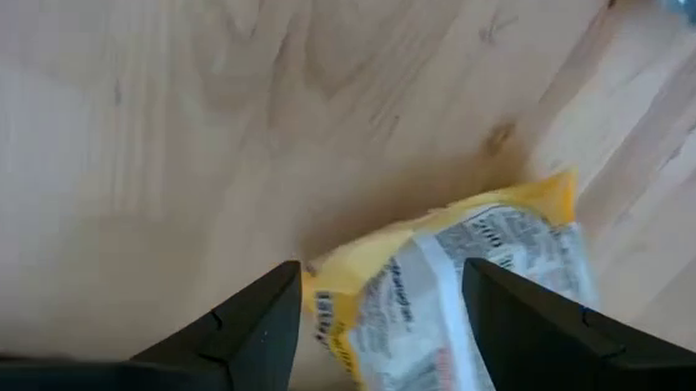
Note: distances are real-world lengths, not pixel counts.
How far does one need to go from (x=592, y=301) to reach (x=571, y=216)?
3.8cm

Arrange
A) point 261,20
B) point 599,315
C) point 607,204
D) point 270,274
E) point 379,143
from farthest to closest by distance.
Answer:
point 607,204, point 379,143, point 261,20, point 270,274, point 599,315

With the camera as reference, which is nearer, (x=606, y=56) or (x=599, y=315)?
(x=599, y=315)

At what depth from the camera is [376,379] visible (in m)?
0.157

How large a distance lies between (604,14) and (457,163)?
0.067 metres

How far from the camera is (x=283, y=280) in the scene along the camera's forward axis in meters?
0.090

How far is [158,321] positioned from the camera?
16.5 cm

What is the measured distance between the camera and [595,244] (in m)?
0.194

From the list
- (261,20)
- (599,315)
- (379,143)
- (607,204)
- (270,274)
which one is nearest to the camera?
(599,315)

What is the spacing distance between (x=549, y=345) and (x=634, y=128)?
13.3cm

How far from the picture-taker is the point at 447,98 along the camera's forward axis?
0.140 metres

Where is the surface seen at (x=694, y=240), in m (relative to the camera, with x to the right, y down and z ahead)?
(0.177, 0.023, 0.207)

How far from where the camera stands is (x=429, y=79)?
13.5 cm

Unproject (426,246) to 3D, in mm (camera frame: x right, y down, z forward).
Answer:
(27, 18, 139)

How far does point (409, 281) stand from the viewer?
0.142m

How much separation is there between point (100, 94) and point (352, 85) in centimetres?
7.6

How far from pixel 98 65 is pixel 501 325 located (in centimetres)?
12.5

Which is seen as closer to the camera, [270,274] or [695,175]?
[270,274]

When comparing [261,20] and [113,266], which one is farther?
[113,266]

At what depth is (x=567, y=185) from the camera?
14.2cm

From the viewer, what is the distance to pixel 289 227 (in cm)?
15.5

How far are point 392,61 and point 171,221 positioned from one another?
0.094 meters

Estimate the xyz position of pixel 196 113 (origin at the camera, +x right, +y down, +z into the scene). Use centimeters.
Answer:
(-4.7, -2.6, 12.6)
